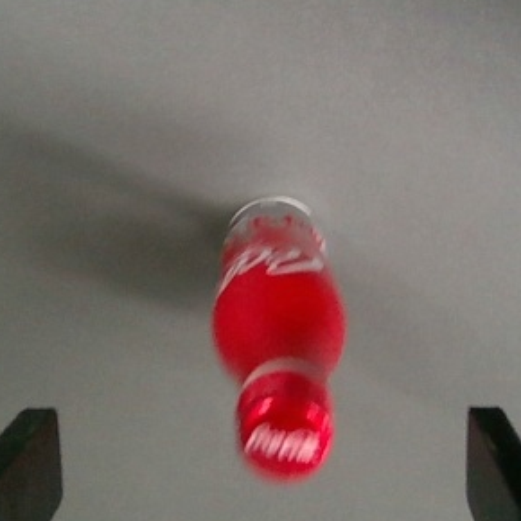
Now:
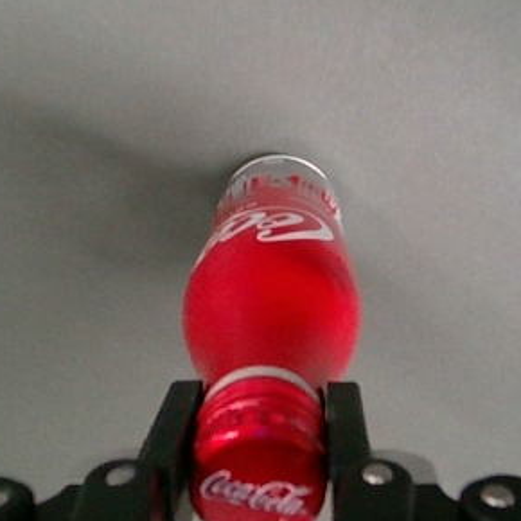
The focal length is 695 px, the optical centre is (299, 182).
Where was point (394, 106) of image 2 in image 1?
[375, 146]
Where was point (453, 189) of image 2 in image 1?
[428, 219]
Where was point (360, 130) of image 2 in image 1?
[345, 167]
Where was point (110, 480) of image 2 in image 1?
on the gripper
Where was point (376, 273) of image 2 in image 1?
[359, 295]
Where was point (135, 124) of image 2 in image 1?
[141, 163]
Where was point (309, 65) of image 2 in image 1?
[300, 109]
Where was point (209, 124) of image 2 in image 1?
[208, 163]
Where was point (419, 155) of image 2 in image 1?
[398, 189]
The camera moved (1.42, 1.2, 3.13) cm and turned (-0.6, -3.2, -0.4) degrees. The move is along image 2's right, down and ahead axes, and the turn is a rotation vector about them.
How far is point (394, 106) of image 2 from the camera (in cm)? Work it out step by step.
In image 1: (375, 146)
Lens distortion: small
Without the rotation = (375, 146) rotated by (0.6, 3.2, 0.4) degrees = (415, 139)
Disparity in y = 139 - 106 = 33 px
Pixels from centre = 139 - 182 = -43 px
Depth = (focal length * move down - pixels from centre * move ahead) / disparity = (695 * 1.2 - (-43) * 3.13) / 33 = (834 - (-134.59)) / 33 = 968.59 / 33 = 29.4 cm
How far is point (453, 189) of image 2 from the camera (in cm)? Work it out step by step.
In image 1: (428, 219)
Lens distortion: small
Without the rotation = (428, 219) rotated by (0.6, 3.2, 0.4) degrees = (468, 213)
Disparity in y = 213 - 189 = 24 px
Pixels from centre = 213 - 182 = 31 px
Depth = (focal length * move down - pixels from centre * move ahead) / disparity = (695 * 1.2 - 31 * 3.13) / 24 = (834 - 97.03) / 24 = 736.97 / 24 = 30.7 cm
